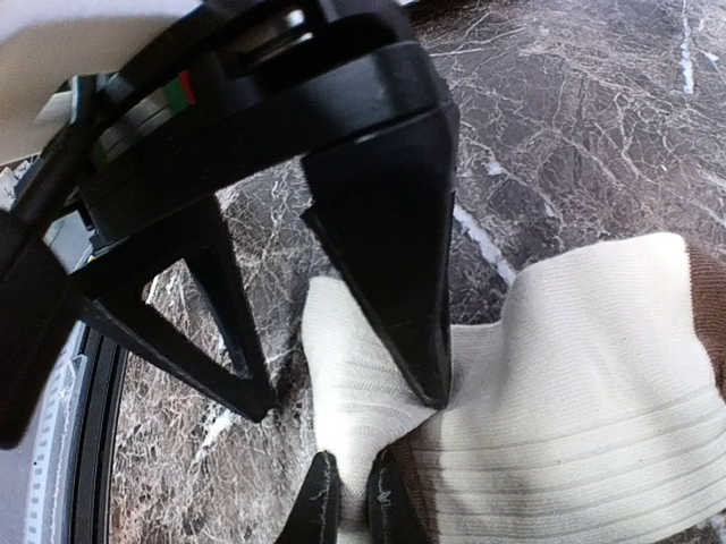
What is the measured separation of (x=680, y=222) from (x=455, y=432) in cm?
9.8

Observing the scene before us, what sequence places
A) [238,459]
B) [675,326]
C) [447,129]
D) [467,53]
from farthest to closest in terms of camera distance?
[467,53]
[238,459]
[675,326]
[447,129]

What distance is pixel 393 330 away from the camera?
73mm

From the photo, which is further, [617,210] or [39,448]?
[39,448]

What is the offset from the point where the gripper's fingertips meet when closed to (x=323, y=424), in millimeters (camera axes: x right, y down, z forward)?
(-8, -12, 4)

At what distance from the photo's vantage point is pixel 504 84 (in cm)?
17.0

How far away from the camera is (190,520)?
122mm

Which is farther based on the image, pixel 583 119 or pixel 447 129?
pixel 583 119

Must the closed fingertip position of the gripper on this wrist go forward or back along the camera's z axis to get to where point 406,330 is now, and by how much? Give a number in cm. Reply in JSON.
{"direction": "back", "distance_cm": 2.0}

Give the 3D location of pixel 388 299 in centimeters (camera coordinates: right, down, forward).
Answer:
(0.6, 0.5, 6.7)

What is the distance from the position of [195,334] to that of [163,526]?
0.304ft

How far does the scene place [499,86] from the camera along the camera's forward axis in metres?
0.170

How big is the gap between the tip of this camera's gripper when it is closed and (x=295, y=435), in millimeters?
36

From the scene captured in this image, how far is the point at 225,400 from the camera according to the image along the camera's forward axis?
10.8 cm

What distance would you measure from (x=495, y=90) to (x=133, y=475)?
10.21 inches

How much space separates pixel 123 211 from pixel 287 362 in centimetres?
9.4

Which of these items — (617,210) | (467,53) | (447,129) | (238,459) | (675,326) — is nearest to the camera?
(447,129)

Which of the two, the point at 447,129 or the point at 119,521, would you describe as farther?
the point at 119,521

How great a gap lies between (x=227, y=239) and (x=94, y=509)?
16.9 centimetres

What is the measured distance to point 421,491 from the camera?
90 millimetres

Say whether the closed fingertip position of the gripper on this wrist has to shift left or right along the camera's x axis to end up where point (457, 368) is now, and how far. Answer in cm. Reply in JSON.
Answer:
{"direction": "right", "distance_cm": 3.0}

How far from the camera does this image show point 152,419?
0.533 ft

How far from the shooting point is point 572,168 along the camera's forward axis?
0.126 metres

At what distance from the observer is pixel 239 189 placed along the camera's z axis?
0.769ft

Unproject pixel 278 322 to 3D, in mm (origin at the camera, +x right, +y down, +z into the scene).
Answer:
(-30, 20, 156)

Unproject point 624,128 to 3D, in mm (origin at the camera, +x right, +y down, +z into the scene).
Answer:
(109, -58, 122)

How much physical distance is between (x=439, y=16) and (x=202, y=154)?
279 millimetres
